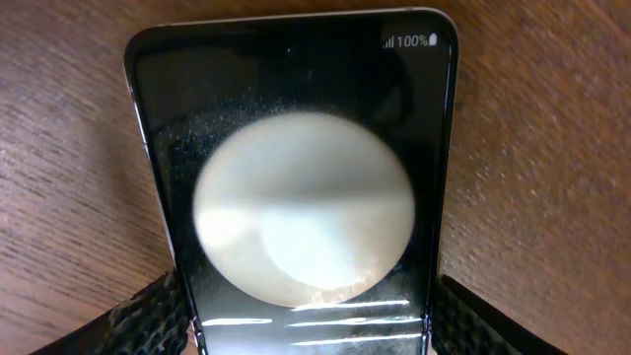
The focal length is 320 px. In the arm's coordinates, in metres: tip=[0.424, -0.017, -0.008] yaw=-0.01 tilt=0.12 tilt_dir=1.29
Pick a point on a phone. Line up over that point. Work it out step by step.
Phone: pixel (356, 65)
Where the gripper would land: (312, 291)
Offset right in the picture ≈ 0.009 m
Offset up in the picture ≈ 0.064 m
Picture right, in the arm's axes = (cos(yaw), sin(yaw)) = (cos(-0.01), sin(-0.01)) = (1.000, -0.010)
Picture up, in the arm's axes = (-sin(yaw), cos(yaw)) = (0.010, 1.000)
Move = offset right × picture right + offset up × picture up = 0.009 × (1.000, -0.010) + 0.064 × (0.010, 1.000) = (0.010, 0.064) m
Target = tip + move = (0.424, -0.017) + (0.010, 0.064) = (0.434, 0.047) m
Distance to move = √(0.010² + 0.064²) = 0.065 m
Lined up already (within 0.02 m)? 0.065 ≥ 0.02, so no
